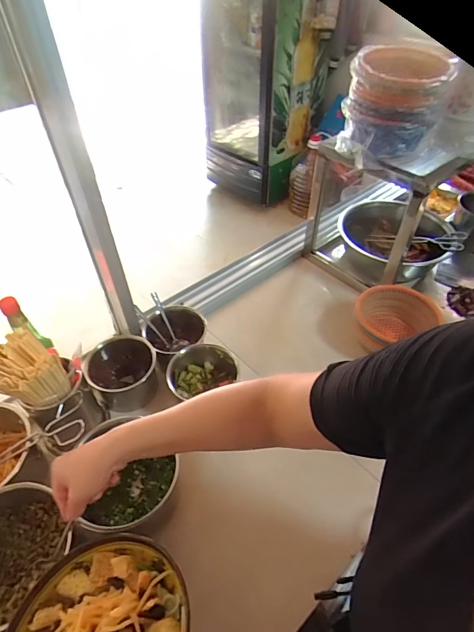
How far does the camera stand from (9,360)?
587mm

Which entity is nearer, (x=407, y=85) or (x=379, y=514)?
(x=379, y=514)

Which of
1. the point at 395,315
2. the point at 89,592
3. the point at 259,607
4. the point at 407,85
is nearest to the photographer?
the point at 89,592

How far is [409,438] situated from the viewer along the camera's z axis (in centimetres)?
28.8

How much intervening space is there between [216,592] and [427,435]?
472 mm

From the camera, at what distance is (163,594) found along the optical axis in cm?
45.8

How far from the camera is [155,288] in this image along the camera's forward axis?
8.072 ft

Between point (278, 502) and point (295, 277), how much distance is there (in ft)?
2.05

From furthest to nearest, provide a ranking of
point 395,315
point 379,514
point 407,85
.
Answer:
point 395,315
point 407,85
point 379,514

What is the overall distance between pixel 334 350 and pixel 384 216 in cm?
63.6

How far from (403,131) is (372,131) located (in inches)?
2.56

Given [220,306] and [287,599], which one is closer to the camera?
[287,599]

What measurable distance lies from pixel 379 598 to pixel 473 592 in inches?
4.10

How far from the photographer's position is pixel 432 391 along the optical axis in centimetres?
27.3

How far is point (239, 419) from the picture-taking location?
0.49 metres

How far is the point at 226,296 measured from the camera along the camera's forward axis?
1023mm

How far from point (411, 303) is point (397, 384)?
0.72 m

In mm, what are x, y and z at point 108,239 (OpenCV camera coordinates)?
(-224, -134, 673)

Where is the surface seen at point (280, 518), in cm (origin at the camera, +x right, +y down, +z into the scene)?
(7.4, 34.7, 65.9)

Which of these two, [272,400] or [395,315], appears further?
[395,315]

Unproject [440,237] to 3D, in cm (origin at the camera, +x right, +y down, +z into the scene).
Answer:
(58.2, -22.5, 109.8)

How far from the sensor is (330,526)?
65.0 cm

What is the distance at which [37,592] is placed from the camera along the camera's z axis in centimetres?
47.7
